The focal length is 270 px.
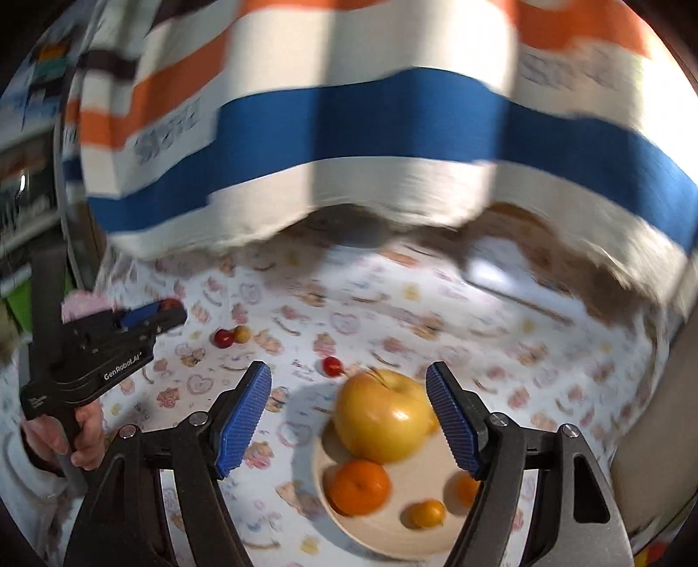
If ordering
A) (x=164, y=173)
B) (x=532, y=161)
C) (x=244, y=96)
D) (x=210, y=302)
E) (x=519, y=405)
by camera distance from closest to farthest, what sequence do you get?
(x=244, y=96) → (x=532, y=161) → (x=164, y=173) → (x=519, y=405) → (x=210, y=302)

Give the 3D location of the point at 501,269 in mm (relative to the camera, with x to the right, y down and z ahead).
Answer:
(149, -25, 233)

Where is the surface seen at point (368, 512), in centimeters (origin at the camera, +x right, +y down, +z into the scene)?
(1.5, 16.8, 15.6)

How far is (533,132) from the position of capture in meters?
0.184

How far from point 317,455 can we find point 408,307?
0.169m

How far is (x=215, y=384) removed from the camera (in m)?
0.279

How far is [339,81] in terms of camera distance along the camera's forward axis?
16.4cm

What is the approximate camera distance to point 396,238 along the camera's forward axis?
31.9cm

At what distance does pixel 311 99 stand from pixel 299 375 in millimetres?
291

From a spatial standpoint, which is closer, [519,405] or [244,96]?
[244,96]

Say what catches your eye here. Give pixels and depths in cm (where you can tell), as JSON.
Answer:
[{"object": "cherry tomato", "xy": [333, 367], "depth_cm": 30.9}, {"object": "plate", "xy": [393, 532]}, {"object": "yellow small fruit", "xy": [242, 334], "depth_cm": 33.9}, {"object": "apple", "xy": [380, 419], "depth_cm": 18.8}]

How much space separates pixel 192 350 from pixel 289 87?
33.3 cm

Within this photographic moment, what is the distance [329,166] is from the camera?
205 millimetres

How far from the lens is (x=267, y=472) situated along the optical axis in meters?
0.202

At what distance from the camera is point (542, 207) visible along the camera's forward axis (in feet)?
0.689

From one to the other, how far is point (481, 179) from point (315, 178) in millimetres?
140

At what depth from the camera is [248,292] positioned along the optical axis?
33.8 cm

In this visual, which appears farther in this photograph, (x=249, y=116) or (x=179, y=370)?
(x=179, y=370)
